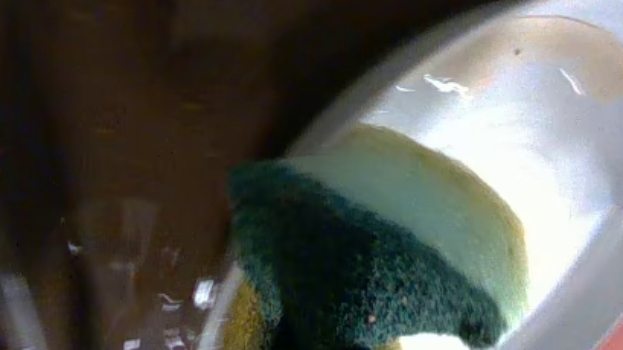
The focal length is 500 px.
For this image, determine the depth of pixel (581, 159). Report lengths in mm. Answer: Estimated at 165 millimetres.
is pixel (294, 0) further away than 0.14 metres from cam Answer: no
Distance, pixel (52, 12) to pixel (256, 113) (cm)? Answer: 4.1 centimetres or so.
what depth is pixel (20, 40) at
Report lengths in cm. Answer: Looks like 7.8 centimetres.
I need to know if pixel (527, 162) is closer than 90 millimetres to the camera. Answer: no
